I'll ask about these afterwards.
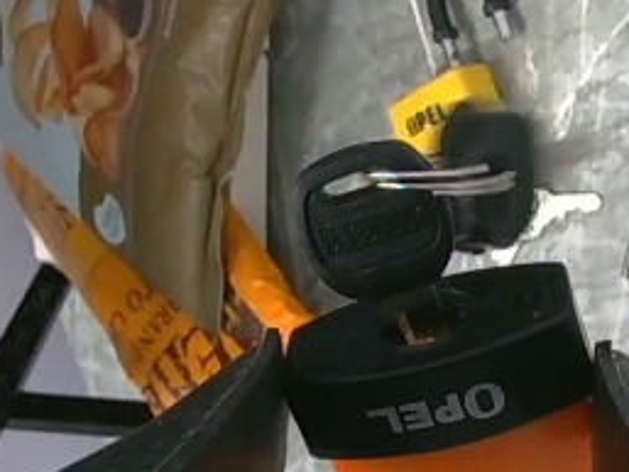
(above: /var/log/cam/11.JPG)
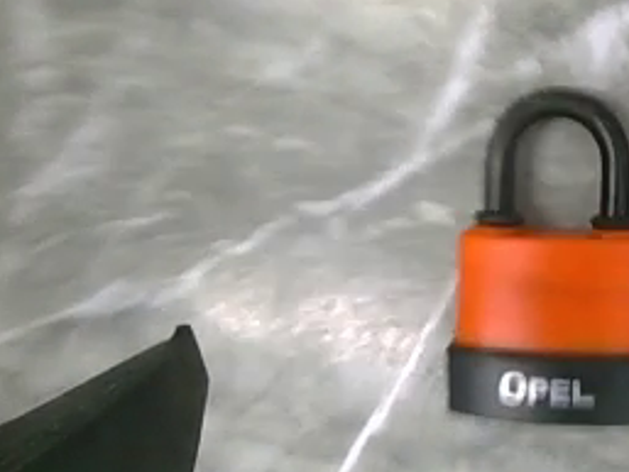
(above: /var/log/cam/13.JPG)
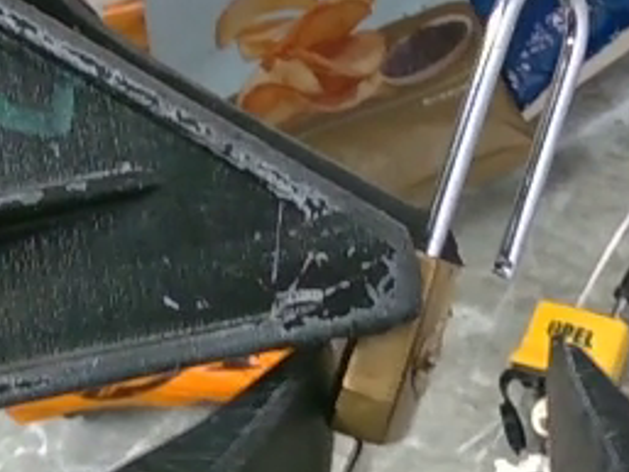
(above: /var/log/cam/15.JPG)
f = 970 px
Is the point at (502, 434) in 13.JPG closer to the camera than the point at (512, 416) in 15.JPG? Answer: Yes
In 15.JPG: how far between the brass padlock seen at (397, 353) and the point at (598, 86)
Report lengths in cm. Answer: 39.7 centimetres
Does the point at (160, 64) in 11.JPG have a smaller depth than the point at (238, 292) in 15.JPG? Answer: No
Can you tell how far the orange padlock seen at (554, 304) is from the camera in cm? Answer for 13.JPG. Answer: 20.0 centimetres
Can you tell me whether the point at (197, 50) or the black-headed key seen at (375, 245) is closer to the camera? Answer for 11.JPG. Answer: The black-headed key seen at (375, 245)
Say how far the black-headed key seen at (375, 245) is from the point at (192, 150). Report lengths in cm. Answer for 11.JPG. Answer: 32.9 centimetres
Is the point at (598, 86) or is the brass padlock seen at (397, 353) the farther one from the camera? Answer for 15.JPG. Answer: The point at (598, 86)
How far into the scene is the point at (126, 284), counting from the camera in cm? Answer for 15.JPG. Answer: 13.5 centimetres
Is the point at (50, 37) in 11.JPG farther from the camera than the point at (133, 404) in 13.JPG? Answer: Yes
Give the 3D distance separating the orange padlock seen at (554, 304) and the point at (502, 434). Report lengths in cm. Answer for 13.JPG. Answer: 4.9 centimetres
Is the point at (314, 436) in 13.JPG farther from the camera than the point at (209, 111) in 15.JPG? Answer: Yes
